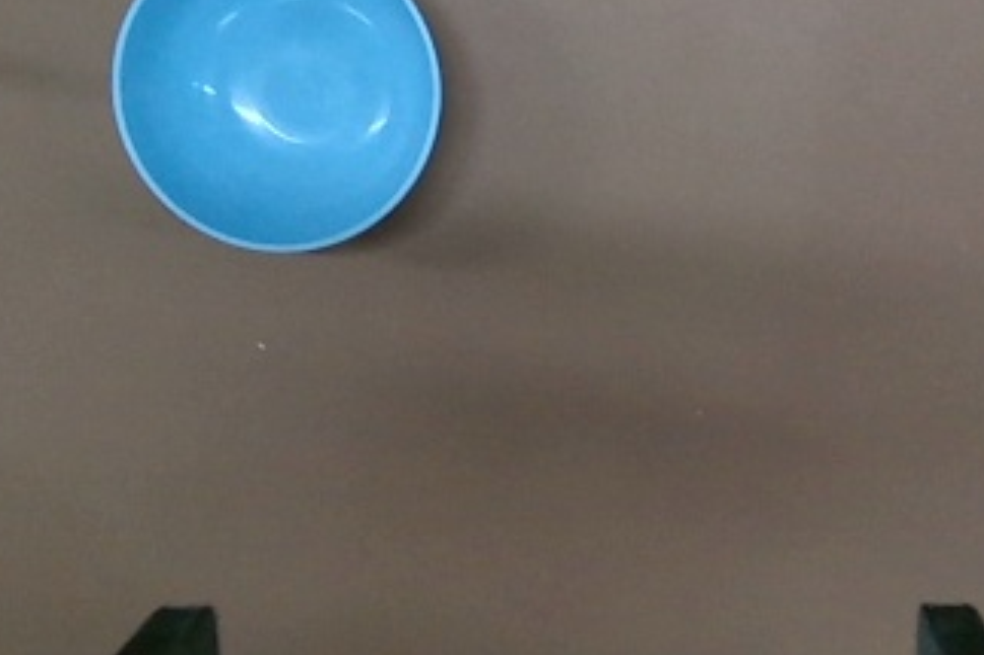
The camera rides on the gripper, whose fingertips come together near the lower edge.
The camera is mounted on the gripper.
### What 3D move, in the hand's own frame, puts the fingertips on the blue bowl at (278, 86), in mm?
left 155 mm, then up 74 mm, then forward 369 mm

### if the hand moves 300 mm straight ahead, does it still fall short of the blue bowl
yes

